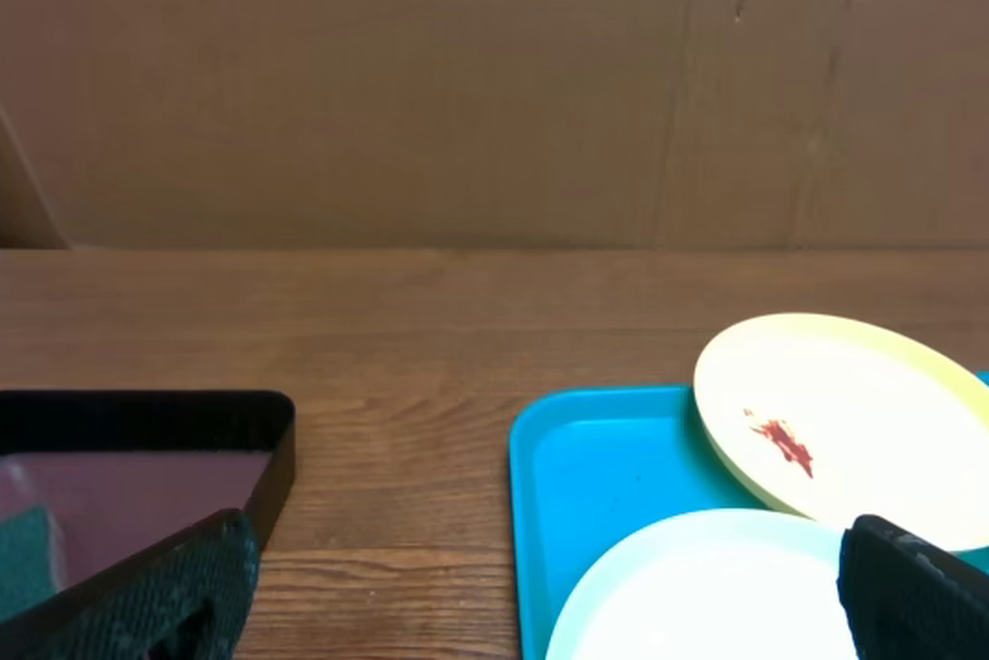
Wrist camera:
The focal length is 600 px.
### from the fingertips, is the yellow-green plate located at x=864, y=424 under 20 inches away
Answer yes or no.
Yes

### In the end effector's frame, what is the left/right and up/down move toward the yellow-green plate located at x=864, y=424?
7.6 inches to the right, 5.6 inches down

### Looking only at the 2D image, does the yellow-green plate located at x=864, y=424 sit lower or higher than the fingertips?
Higher

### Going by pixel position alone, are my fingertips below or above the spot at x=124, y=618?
Above

